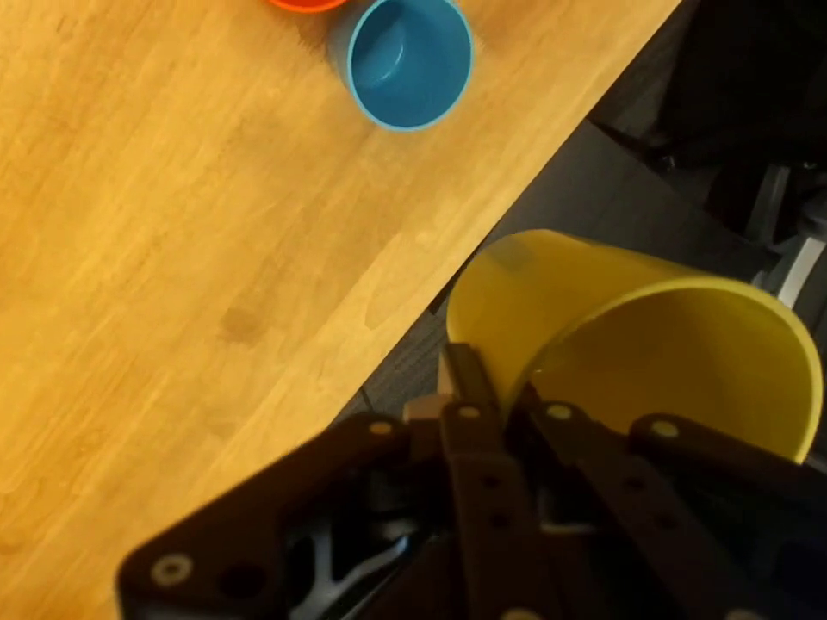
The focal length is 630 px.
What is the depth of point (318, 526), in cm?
10.3
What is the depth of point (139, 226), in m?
0.444
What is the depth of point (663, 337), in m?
0.193
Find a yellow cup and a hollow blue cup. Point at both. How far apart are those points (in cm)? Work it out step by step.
Yellow cup: at (563, 275), depth: about 15.5 cm
Hollow blue cup: at (413, 64), depth: about 42.3 cm
Offset across the image: about 15.9 cm
Depth offset = 42.3 - 15.5 = 26.8 cm
Distance = sqrt(offset across the image^2 + depth offset^2) = sqrt(15.9^2 + 26.8^2) = 31.2 cm
